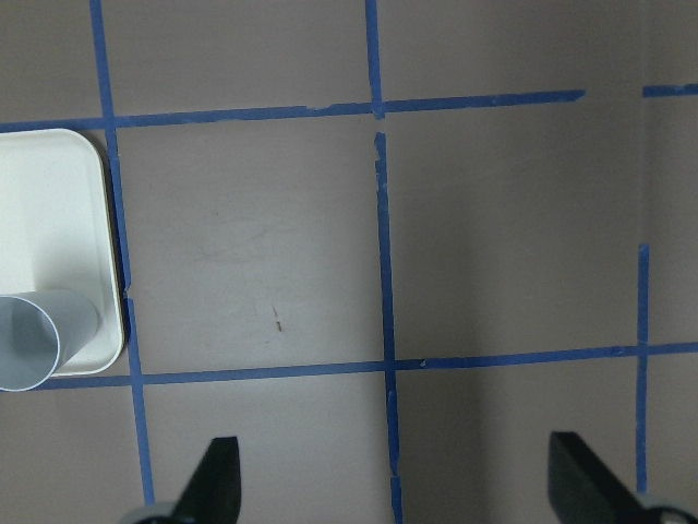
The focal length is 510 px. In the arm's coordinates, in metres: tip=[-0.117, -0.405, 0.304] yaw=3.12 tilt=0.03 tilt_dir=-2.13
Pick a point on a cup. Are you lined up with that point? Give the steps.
Cup: pixel (41, 335)
Where the gripper would land: (362, 296)
Offset right in the image ~ -0.292 m
Offset up in the image ~ -0.026 m
Image right, in the arm's axes = (cos(yaw), sin(yaw)) = (cos(3.12), sin(3.12)) = (-1.000, 0.022)
Image up, in the arm's axes = (-sin(yaw), cos(yaw)) = (-0.022, -1.000)
Move = offset right * image right + offset up * image up = -0.292 * (-1.000, 0.022) + (-0.026) * (-0.022, -1.000) = (0.293, 0.020) m
Goal = tip + move = (-0.117, -0.405) + (0.293, 0.020) = (0.176, -0.385) m
Length of the move = sqrt(0.293**2 + 0.020**2) = 0.294 m
Lined up (within 0.02 m)? 0.294 >= 0.02, so no
